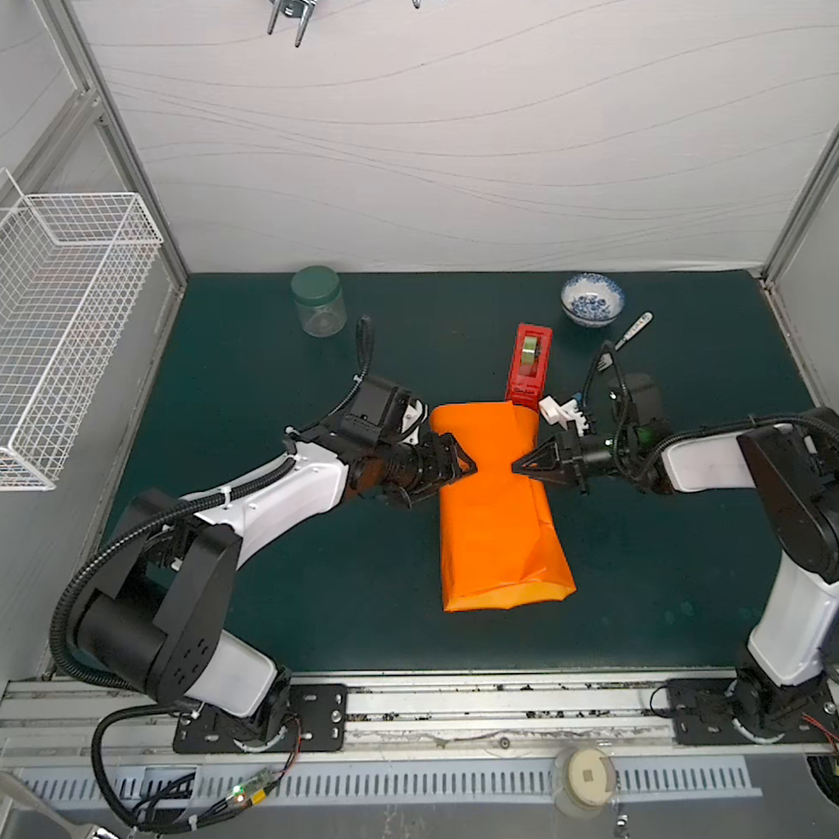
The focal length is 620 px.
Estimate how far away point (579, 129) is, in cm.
102.5
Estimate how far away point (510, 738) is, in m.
0.74
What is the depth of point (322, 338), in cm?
115.2
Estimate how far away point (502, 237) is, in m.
1.22
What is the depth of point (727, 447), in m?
0.63
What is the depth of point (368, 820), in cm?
69.0
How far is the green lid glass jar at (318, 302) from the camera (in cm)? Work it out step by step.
Edge pixels: (318, 266), (318, 338)
Real size ≈ 13.7 cm
Size in the image = 338 - 266 = 72 px
Depth = focal length × real size / size in the image = 620 × 13.7 / 72 = 118.0 cm
